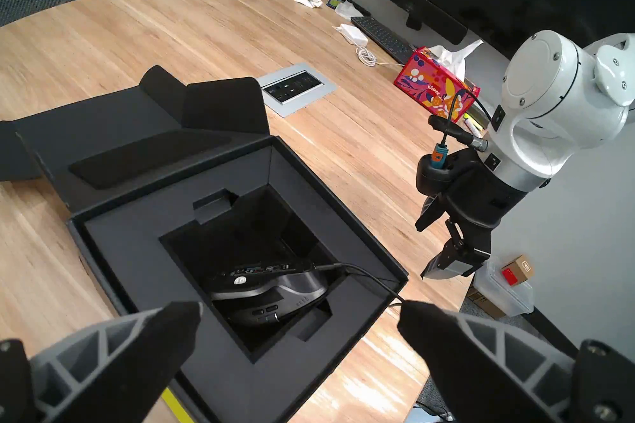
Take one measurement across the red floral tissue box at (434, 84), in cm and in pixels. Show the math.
Physical span ≈ 22.4 cm
Edges: (406, 63), (467, 109)
Span in pixels = √((467 − 406)² + (109 − 63)²) = 76 px
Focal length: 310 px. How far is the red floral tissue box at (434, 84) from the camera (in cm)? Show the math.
Distance from the camera = focal length × physical span / span in pixels = 310 × 22.4 / 76 = 91.4 cm
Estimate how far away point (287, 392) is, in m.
0.215
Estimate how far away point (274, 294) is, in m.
0.261
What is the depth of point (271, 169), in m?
0.327
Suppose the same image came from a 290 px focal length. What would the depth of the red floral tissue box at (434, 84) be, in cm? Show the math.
Distance from the camera = focal length × physical span / span in pixels = 290 × 22.4 / 76 = 85.5 cm
